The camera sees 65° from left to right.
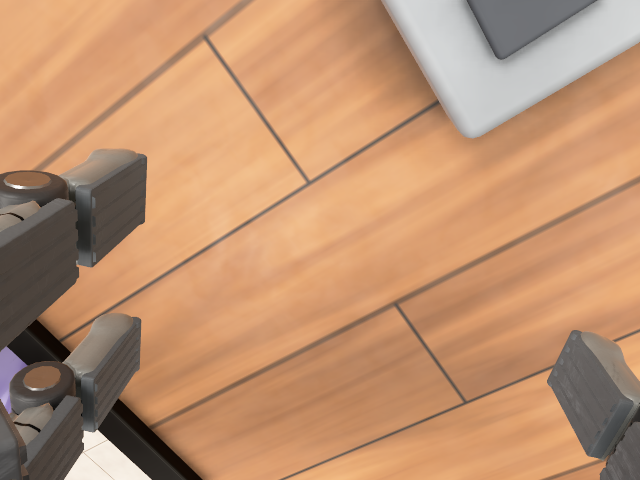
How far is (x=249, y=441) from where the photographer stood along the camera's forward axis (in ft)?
1.444

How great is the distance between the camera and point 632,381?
0.128m

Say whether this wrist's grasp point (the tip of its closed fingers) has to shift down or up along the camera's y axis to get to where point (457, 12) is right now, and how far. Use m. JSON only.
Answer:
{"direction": "up", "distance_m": 0.126}

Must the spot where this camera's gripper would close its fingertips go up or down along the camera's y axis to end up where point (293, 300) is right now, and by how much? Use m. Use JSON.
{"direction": "down", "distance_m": 0.023}

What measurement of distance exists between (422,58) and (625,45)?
3.58 inches

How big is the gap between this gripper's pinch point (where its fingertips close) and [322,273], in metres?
0.208

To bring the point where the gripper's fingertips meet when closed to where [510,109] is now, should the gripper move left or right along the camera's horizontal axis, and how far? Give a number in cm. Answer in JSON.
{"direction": "right", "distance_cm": 8.3}

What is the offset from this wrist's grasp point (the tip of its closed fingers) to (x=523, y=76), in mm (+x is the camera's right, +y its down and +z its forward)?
(87, -99, 84)

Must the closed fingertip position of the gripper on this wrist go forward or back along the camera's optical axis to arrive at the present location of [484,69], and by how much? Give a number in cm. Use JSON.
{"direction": "forward", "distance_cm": 8.4}

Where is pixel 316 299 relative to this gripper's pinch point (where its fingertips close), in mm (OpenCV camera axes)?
(-12, 22, 218)

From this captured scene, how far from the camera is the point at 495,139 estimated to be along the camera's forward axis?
0.309 meters

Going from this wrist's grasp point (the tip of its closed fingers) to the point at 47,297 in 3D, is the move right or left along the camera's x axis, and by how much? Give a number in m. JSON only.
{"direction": "left", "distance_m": 0.064}

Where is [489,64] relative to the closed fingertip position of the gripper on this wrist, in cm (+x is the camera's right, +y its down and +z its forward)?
(7.0, -10.5, 8.3)

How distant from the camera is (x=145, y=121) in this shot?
323 millimetres

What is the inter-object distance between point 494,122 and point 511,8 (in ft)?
0.170

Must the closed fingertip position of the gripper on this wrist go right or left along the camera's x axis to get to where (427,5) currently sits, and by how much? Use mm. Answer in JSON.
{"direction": "right", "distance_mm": 39}

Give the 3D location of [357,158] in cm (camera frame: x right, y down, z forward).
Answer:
(2.4, -5.2, 32.2)

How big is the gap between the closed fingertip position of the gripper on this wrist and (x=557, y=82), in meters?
0.165

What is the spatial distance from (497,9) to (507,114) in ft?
0.162

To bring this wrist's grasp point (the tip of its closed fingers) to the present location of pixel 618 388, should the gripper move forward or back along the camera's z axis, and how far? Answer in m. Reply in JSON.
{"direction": "back", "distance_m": 0.027}
